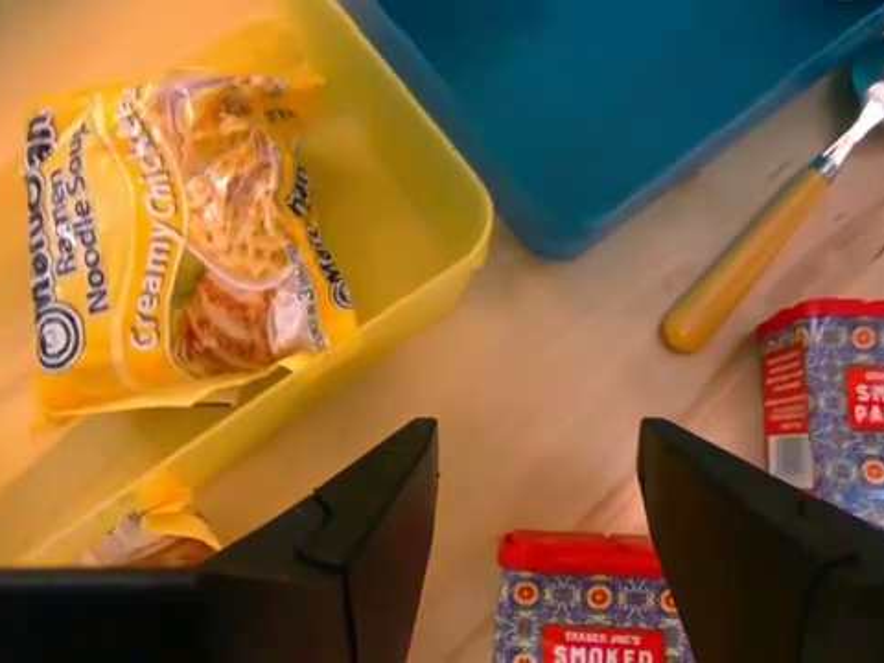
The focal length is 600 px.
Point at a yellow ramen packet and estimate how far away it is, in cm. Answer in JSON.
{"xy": [192, 293], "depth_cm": 19.8}
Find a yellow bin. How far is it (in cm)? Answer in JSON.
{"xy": [11, 496], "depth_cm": 23.0}
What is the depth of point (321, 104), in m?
0.266
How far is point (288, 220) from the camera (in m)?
0.211
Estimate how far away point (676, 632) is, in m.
0.182
